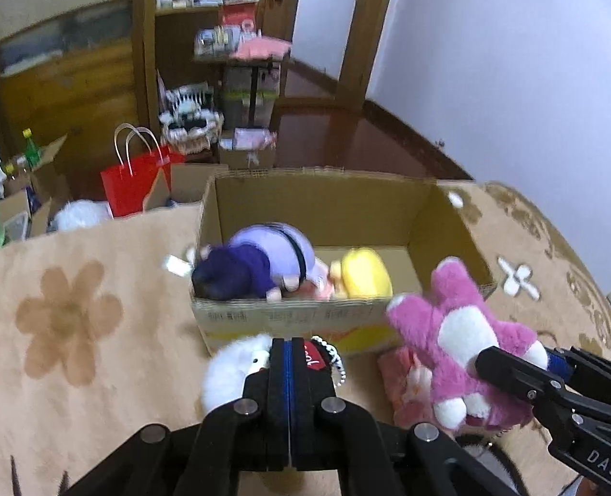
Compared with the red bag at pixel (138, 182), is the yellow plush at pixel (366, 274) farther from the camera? No
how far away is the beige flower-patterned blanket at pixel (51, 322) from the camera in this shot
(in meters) 0.229 m or so.
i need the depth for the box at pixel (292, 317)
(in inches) Around 7.6 in.
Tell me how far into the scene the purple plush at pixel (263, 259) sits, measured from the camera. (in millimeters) Somewhere near 198 mm.
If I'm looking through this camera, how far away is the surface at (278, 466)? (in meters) Maybe 0.060 m.
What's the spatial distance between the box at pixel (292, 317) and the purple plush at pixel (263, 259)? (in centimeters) Looks like 4.3 cm.
